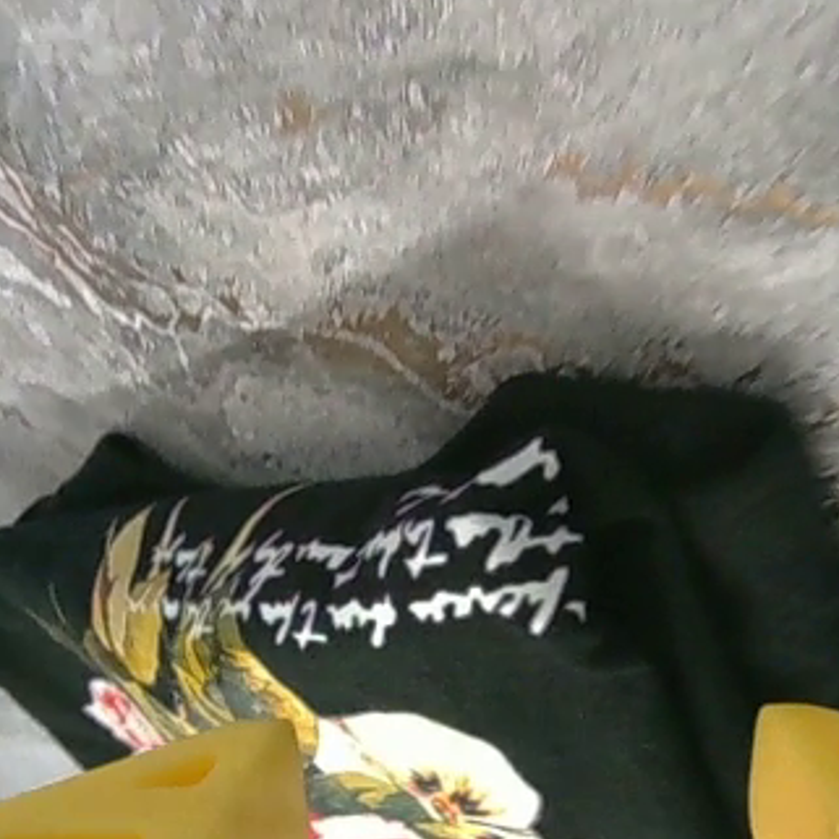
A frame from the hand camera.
fingers to the t-shirt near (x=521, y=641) forward along the tool axis (centimetres) = 3.0
